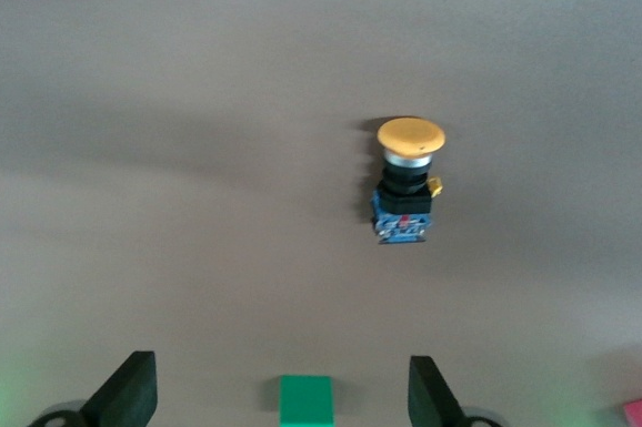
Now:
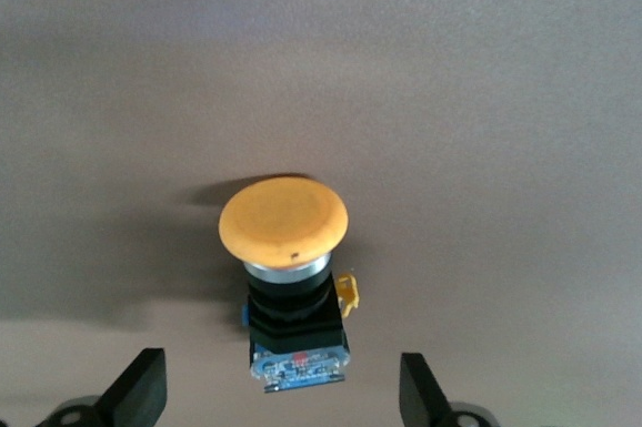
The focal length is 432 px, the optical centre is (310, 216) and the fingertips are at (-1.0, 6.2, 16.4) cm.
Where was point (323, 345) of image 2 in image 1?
[419, 212]
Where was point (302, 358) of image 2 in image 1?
[405, 220]
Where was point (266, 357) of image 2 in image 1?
[385, 217]
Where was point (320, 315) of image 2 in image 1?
[419, 192]
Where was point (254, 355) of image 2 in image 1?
[379, 216]
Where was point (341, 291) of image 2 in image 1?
[430, 185]
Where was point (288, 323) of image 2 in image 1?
[402, 195]
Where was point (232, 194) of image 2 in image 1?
[382, 123]
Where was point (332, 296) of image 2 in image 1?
[426, 186]
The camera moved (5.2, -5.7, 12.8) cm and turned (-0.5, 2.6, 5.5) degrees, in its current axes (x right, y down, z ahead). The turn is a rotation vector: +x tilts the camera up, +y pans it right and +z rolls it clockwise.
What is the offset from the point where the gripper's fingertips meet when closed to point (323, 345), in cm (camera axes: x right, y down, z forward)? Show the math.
In image 1: (419, 212)
Lens distortion: small
Without the rotation = (419, 212) rotated by (0.5, -2.6, -5.5) degrees = (397, 199)
Disparity in y = 199 - 345 = -146 px
Pixels from centre = 199 - 216 = -17 px
Depth = (focal length * move down - pixels from centre * move ahead) / disparity = (432 * (-5.7) - (-17) * 12.8) / (-146) = (-2462.4 - (-217.6)) / (-146) = -2244.8 / (-146) = 15.4 cm
Right of the camera = (x - centre x) * depth / focal length = (323 - 310) * 15.4 / 432 = 0.5 cm
Down from the camera = (y - centre y) * depth / focal length = (345 - 216) * 15.4 / 432 = 4.6 cm
From the fingertips = (right, down, depth) - fingertips = (0.5, 4.6, 15.4) - (-1.0, 6.2, 16.4) = (1.5, -1.6, -1.0) cm
Between the fingers? maybe
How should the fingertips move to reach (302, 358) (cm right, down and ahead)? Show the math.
In image 1: (405, 220)
Lens distortion: small
Without the rotation = (405, 220) rotated by (0.5, -2.6, -5.5) degrees = (384, 208)
Disparity in y = 208 - 358 = -150 px
Pixels from centre = 208 - 216 = -8 px
Depth = (focal length * move down - pixels from centre * move ahead) / disparity = (432 * (-5.7) - (-8) * 12.8) / (-150) = (-2462.4 - (-102.4)) / (-150) = -2360 / (-150) = 15.7 cm
Right of the camera = (x - centre x) * depth / focal length = (302 - 310) * 15.7 / 432 = -0.3 cm
Down from the camera = (y - centre y) * depth / focal length = (358 - 216) * 15.7 / 432 = 5.2 cm
From the fingertips = (right, down, depth) - fingertips = (-0.3, 5.2, 15.7) - (-1.0, 6.2, 16.4) = (0.7, -1.0, -0.7) cm
Between the fingers? maybe
